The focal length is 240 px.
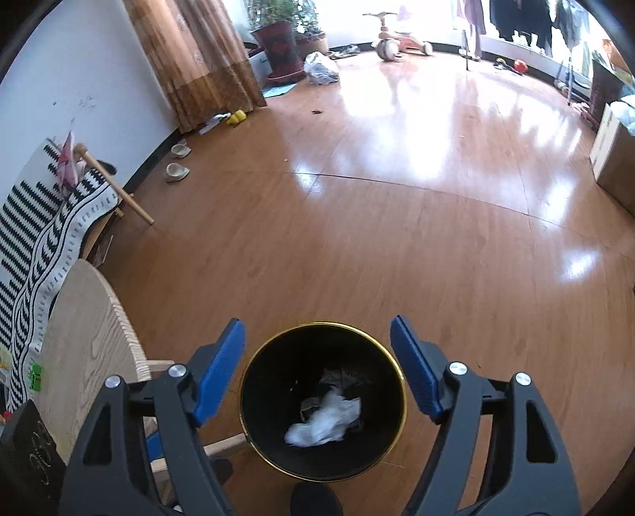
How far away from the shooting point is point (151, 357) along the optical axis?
680mm

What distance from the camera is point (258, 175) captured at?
1006mm

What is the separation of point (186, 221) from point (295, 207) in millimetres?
549

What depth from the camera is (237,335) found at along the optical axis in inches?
4.11

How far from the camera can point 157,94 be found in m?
1.329

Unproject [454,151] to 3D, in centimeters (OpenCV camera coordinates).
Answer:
(54.8, -43.8, 80.6)

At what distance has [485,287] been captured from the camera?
533 millimetres

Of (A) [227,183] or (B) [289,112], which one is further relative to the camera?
(B) [289,112]

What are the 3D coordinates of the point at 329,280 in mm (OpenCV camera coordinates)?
(29, 55, 666)

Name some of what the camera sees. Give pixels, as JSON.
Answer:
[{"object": "bin", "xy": [399, 377]}, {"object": "tissue", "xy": [326, 421]}]

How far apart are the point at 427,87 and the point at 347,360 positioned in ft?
5.298

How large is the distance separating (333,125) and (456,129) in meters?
0.602

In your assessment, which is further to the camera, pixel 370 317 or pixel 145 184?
pixel 145 184

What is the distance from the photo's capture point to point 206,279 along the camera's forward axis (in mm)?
784

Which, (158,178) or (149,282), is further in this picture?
(158,178)

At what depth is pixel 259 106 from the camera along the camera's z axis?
4.756ft

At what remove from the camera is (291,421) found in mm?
412

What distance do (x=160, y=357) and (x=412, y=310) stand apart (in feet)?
2.715
